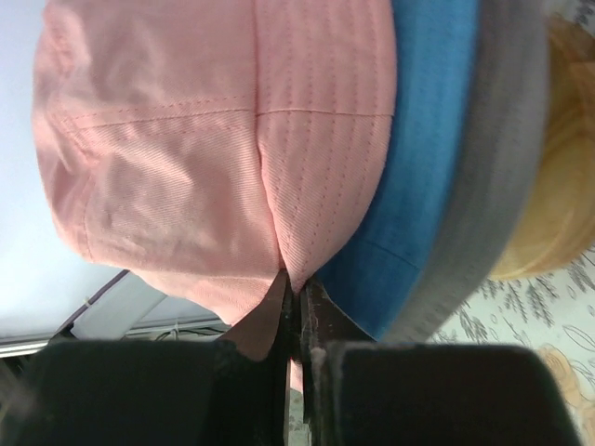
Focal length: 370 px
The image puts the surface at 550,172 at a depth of 17.2 cm.
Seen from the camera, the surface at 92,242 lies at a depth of 14.2 cm.
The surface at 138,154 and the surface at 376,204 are 8.9 cm apart.
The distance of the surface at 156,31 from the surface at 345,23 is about 7.0 cm.
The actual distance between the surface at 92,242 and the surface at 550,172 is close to 20.6 cm.
